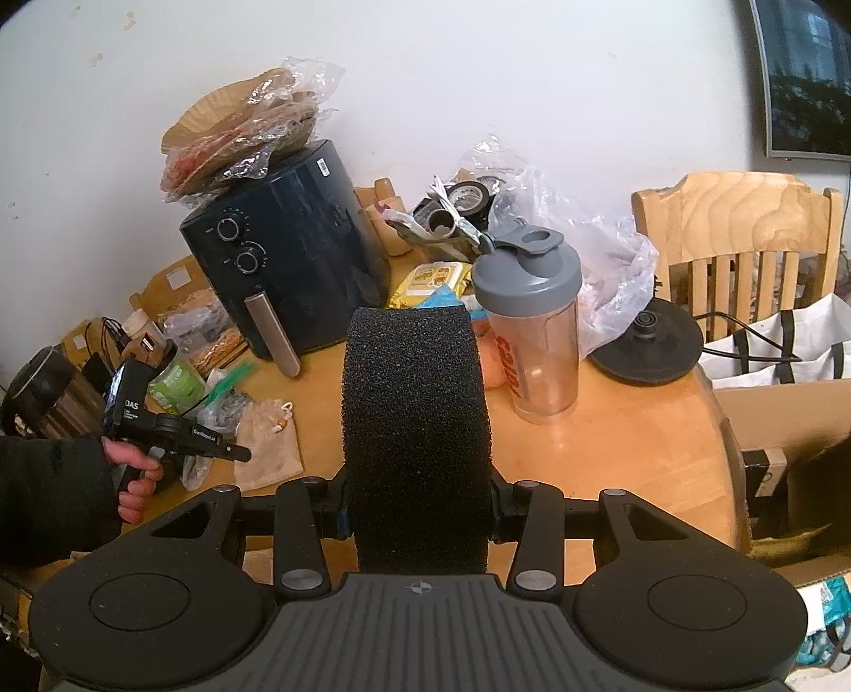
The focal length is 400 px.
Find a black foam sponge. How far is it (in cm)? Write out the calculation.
Pixel: (415, 426)
Edges: (343, 443), (490, 438)
Span in pixels = √((490 − 343)² + (443 − 438)²) = 147 px
Actual span ≈ 3.9 cm
Distance from the camera = focal length × actual span / span in pixels = 400 × 3.9 / 147 = 10.6 cm
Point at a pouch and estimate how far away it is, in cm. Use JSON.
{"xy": [266, 442], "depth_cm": 46.1}
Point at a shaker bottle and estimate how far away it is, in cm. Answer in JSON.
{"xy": [532, 330], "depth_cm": 29.6}
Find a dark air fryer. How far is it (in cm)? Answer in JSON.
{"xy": [288, 250], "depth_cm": 47.9}
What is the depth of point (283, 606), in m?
0.055
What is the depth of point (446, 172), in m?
0.743
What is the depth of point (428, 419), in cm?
10.2
